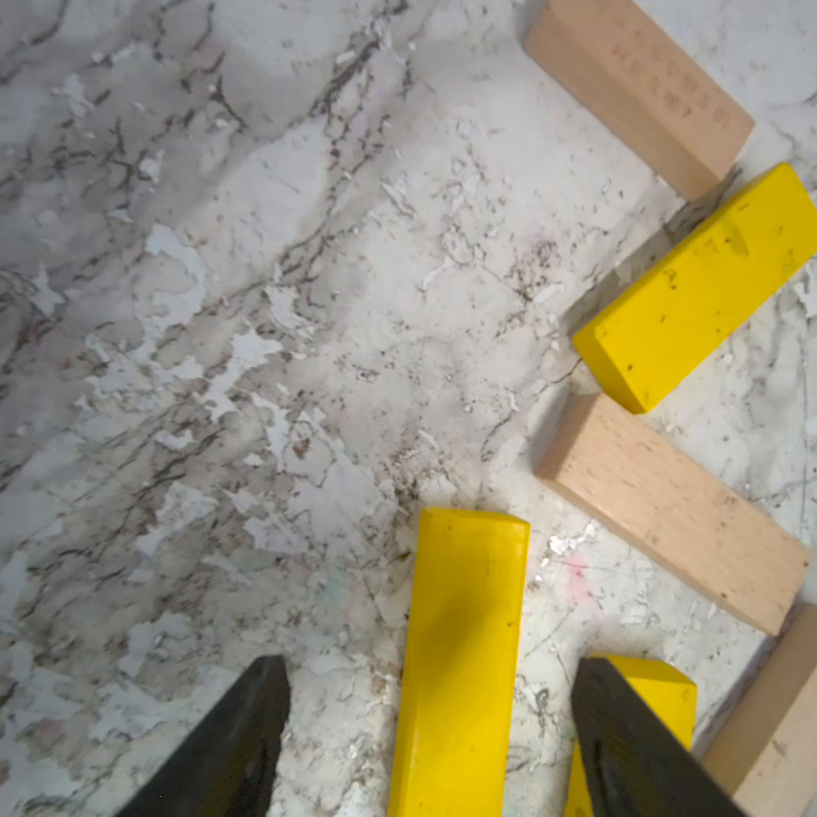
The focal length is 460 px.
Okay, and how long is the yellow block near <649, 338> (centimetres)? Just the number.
9.1

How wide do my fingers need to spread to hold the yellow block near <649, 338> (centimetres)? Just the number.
3.1

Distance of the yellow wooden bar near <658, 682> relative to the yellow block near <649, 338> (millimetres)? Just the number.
96

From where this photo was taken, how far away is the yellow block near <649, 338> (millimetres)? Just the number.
138

